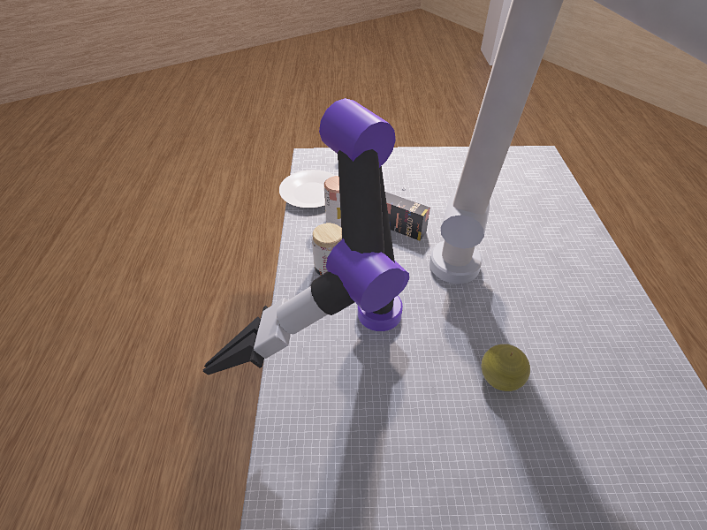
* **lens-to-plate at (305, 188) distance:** 4 feet.
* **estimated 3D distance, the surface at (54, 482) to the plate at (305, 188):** 4 feet.
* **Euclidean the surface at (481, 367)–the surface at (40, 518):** 4 feet.
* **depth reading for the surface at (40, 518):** 4 feet.
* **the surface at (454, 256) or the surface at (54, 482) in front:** The surface at (454, 256).
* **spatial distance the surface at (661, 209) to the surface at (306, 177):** 6 feet.
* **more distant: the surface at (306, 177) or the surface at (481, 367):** The surface at (306, 177).
